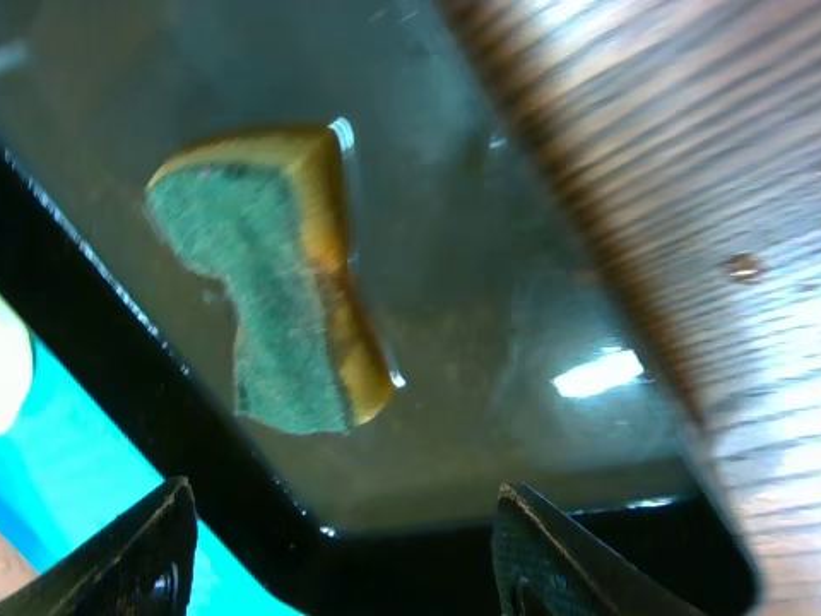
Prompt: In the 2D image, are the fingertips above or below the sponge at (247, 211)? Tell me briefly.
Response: The fingertips appear below the sponge at (247, 211) in the 2D image.

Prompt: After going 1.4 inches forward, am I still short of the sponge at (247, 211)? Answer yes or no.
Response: yes

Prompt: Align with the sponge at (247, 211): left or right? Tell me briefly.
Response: To reach the sponge at (247, 211), the hand has to go left.

